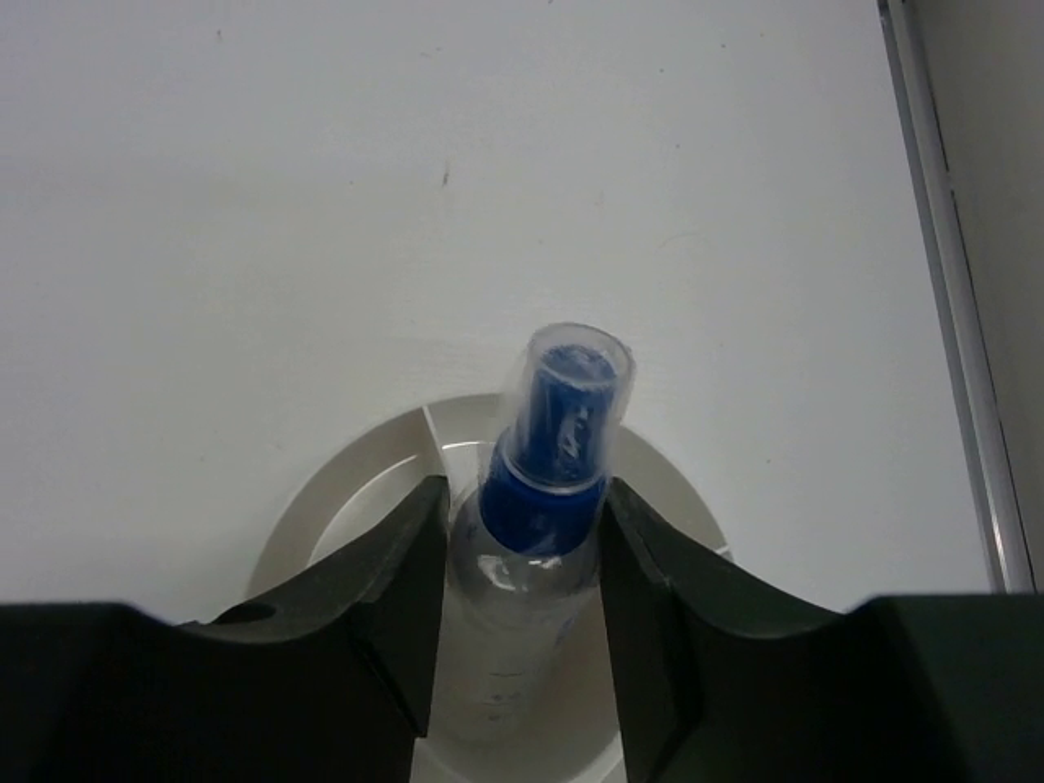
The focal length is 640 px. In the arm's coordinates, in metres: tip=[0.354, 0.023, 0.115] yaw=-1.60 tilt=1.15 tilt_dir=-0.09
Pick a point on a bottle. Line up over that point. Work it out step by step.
Bottle: pixel (524, 542)
Where the gripper would land: (521, 492)
Gap right in the image ≈ -0.002 m
Gap up in the image ≈ -0.013 m
Image right, in the arm's axes = (cos(yaw), sin(yaw)) = (cos(-1.60), sin(-1.60)) = (-0.029, -1.000)
Image up, in the arm's axes = (-sin(yaw), cos(yaw)) = (1.000, -0.029)
Move = gap right × image right + gap up × image up = -0.002 × (-0.029, -1.000) + (-0.013) × (1.000, -0.029) = (-0.013, 0.002) m
New position = tip + move = (0.354, 0.023) + (-0.013, 0.002) = (0.341, 0.025) m
Distance to move = √((-0.013)² + 0.002²) = 0.013 m
Lined up before the move (within 0.02 m)? 0.013 < 0.02, so yes
